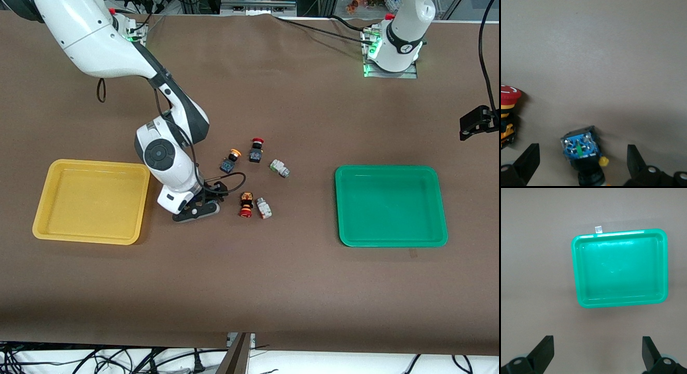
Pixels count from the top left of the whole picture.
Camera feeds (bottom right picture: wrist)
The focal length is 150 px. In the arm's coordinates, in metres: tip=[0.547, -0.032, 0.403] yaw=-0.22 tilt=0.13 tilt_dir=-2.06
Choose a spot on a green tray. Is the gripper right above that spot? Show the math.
Green tray: at (620, 267)
Spot straight below the gripper: (608, 276)
Error right in the picture ≈ 0.044 m
Error up in the picture ≈ 0.033 m
Picture right, in the arm's axes = (cos(yaw), sin(yaw)) = (cos(-0.22), sin(-0.22)) = (0.976, -0.218)
Picture up, in the arm's axes = (-sin(yaw), cos(yaw)) = (0.218, 0.976)
Move = error right * picture right + error up * picture up = 0.044 * (0.976, -0.218) + 0.033 * (0.218, 0.976) = (0.050, 0.023) m
Target = tip + move = (0.547, -0.032) + (0.050, 0.023) = (0.597, -0.009) m
Distance to move = sqrt(0.050^2 + 0.023^2) = 0.055 m
Lined up (within 0.02 m)? 0.055 >= 0.02, so no
